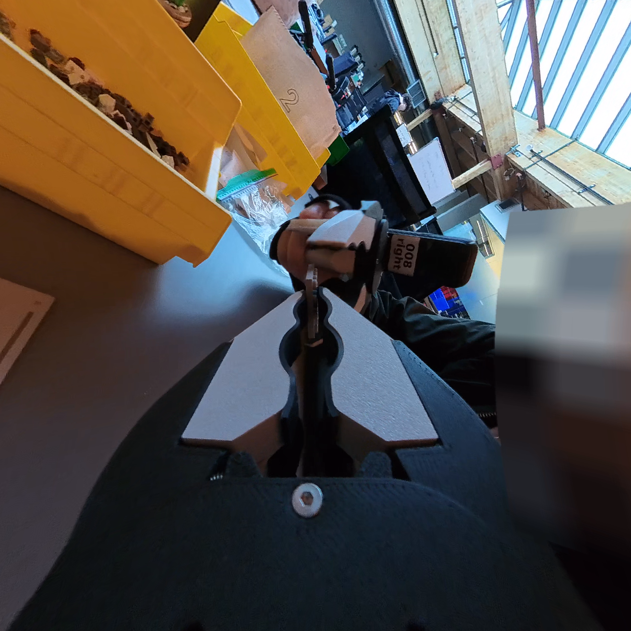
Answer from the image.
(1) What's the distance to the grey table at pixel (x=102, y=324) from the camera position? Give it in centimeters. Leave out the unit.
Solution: 19.4
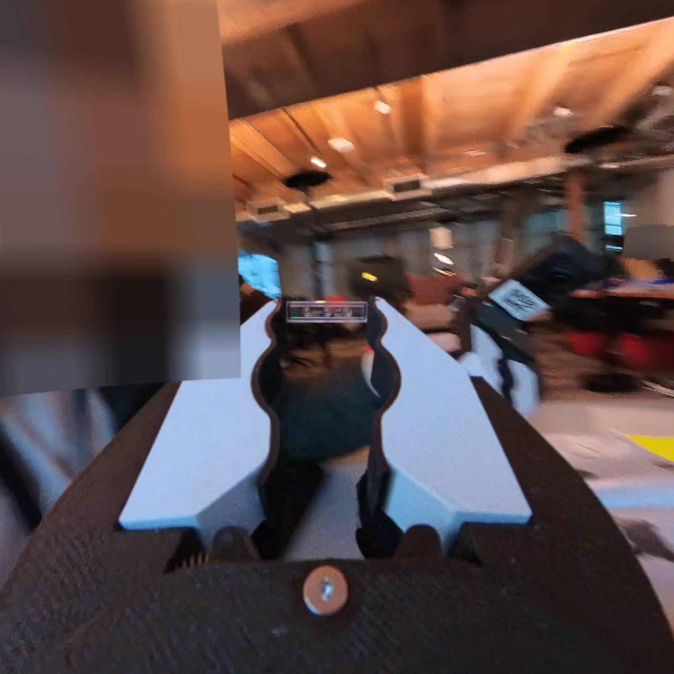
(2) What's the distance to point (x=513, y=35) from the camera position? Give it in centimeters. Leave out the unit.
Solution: 236.6
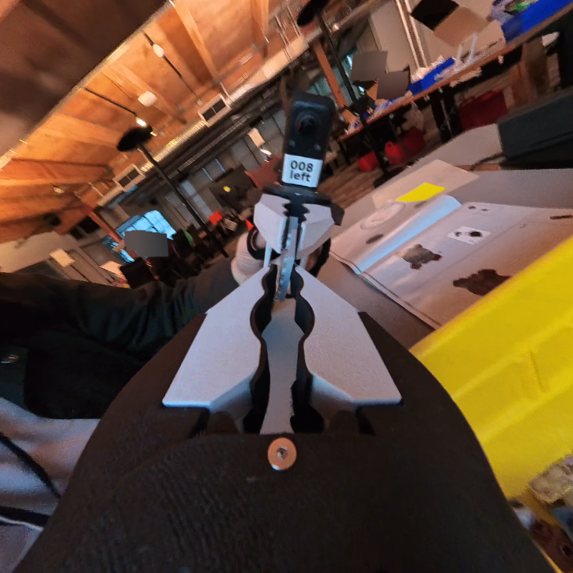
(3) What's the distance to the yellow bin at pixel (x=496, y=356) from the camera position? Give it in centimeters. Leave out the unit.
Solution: 8.5
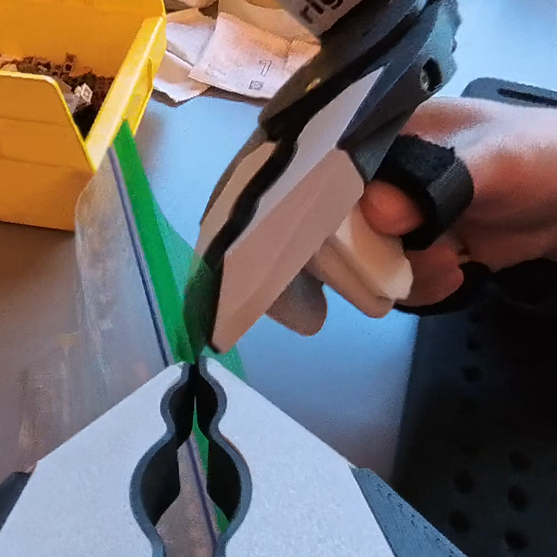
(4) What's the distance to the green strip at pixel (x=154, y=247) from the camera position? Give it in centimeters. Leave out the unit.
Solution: 15.9
